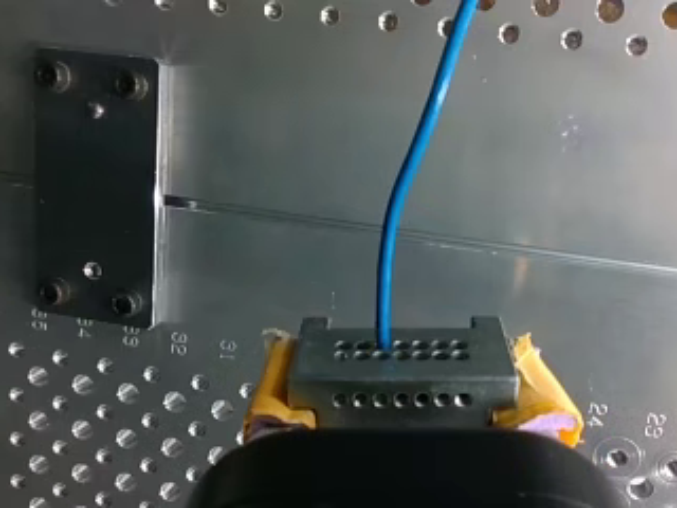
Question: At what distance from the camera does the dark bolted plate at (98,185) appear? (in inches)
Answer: 9.3

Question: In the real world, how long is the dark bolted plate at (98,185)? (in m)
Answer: 0.098

